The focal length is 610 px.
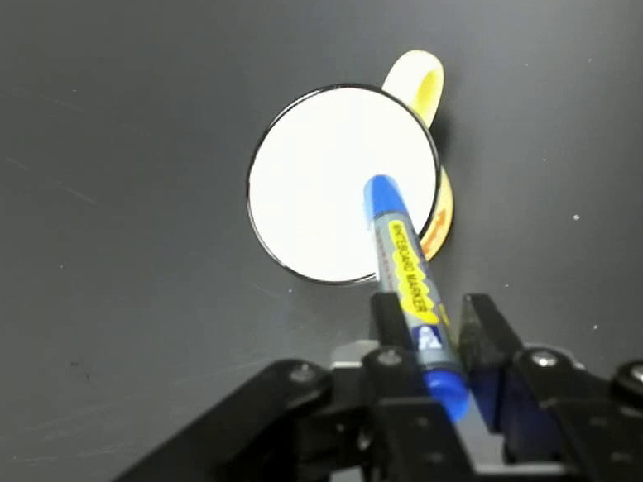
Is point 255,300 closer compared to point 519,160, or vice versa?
point 519,160

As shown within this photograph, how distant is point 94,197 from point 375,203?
262 mm

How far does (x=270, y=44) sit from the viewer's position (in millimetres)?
399

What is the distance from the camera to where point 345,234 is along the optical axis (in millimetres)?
283

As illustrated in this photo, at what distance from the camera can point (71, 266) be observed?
0.44m

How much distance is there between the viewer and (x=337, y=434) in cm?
11.9

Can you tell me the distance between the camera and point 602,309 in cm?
32.1

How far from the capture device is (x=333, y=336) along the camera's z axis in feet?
1.21

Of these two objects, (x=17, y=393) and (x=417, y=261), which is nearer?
(x=417, y=261)

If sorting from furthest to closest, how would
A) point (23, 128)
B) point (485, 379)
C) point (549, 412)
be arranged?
point (23, 128) > point (485, 379) > point (549, 412)

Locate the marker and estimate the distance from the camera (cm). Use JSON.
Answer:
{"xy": [410, 271], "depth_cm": 19.4}

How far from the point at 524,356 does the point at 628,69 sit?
0.26m

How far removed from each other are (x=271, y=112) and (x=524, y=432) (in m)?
0.31

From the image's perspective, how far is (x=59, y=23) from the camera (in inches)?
18.06

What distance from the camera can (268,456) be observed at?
105 mm

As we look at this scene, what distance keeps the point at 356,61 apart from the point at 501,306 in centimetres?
17.2

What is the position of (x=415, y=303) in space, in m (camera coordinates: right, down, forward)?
(0.028, 0.018, 0.177)

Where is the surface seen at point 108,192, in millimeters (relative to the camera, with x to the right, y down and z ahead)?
(-150, -34, 433)
